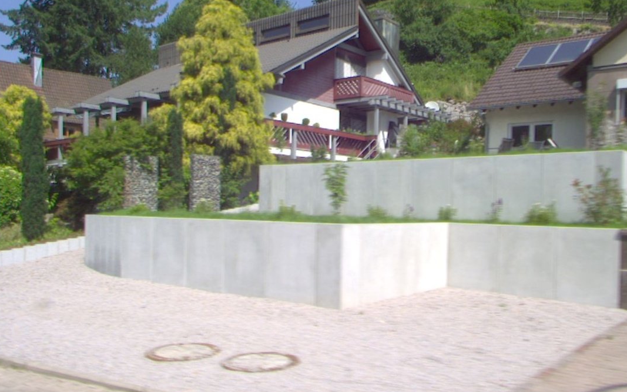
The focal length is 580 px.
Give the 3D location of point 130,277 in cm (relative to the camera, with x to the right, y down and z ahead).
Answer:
(-357, 153, 1137)

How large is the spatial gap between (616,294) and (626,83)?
8358mm

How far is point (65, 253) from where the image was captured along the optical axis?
13621 mm

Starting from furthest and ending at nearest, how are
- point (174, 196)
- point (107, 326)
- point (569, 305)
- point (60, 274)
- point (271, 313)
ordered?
1. point (174, 196)
2. point (60, 274)
3. point (569, 305)
4. point (271, 313)
5. point (107, 326)

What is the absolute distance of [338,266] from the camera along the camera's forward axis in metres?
8.23

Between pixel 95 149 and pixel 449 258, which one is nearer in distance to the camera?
pixel 449 258

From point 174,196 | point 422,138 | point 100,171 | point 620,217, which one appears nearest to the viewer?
point 620,217

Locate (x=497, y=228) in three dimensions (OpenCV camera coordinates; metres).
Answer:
(3.28, 0.55, 10.16)

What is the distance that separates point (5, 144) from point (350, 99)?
1450cm

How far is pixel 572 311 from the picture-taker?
870 centimetres

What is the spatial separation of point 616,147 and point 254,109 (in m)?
12.1

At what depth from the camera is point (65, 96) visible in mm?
47106

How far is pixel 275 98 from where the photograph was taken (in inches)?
961

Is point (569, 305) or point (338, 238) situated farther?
point (569, 305)

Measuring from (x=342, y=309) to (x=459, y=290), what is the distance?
3.22 meters

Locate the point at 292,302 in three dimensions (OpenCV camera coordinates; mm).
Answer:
(-311, 1560, 8712)

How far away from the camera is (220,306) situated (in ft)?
28.4

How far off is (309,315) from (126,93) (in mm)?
25518

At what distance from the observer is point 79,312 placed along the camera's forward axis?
26.4 ft

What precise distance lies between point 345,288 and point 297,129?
593 inches

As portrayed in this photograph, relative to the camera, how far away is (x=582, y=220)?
428 inches

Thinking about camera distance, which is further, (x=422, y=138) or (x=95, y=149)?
(x=422, y=138)

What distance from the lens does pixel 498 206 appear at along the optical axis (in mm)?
11810
